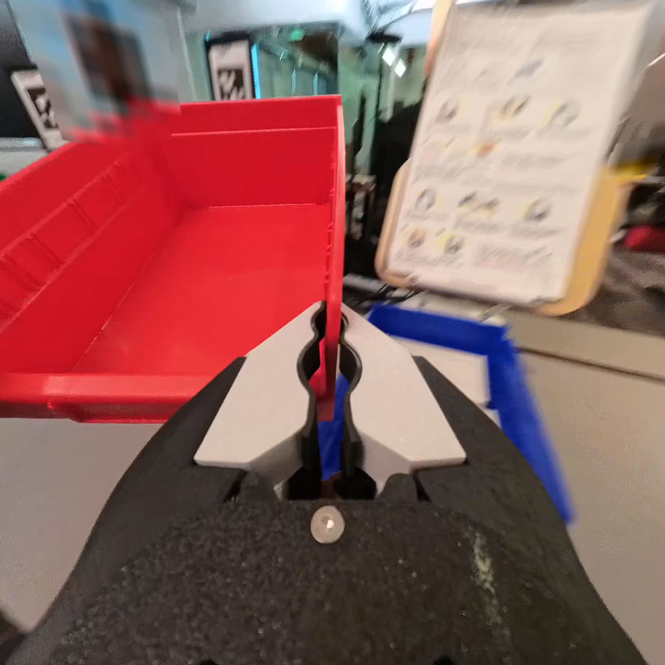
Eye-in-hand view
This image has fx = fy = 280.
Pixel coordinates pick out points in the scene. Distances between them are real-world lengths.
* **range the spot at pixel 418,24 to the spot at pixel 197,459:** 593.4 centimetres
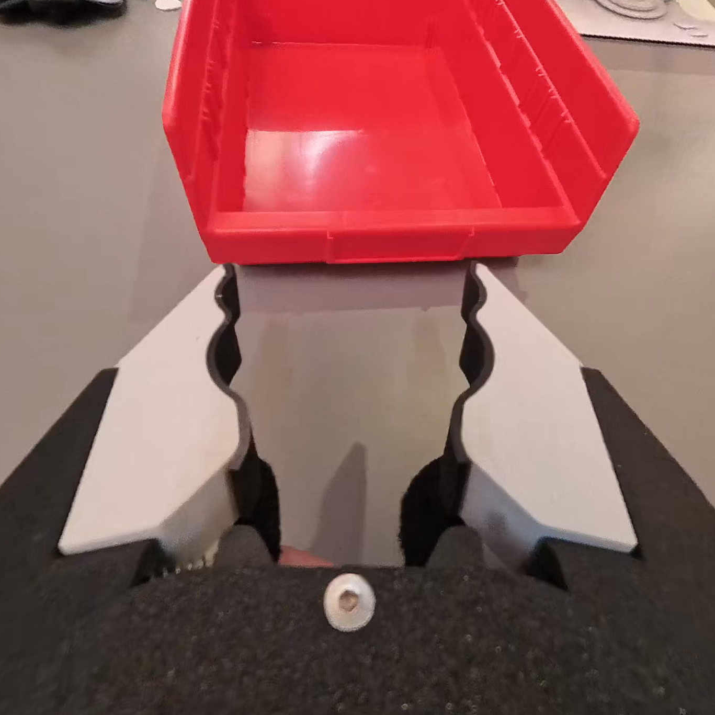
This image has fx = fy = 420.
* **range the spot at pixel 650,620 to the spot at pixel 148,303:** 25.1 centimetres
